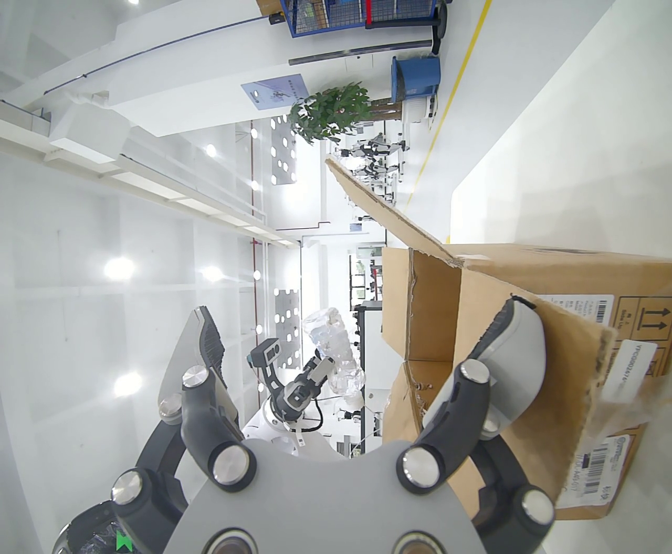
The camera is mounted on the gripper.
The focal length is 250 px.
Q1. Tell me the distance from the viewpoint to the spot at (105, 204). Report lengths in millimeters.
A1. 3270 millimeters.

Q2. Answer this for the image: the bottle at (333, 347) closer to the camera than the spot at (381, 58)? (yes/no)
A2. Yes.

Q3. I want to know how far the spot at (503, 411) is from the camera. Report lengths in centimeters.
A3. 8 centimeters.

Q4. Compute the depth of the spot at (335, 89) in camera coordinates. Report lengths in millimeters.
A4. 2387 millimeters.

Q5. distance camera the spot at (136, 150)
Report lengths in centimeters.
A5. 338 centimeters.

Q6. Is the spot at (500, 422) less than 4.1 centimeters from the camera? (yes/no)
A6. No.

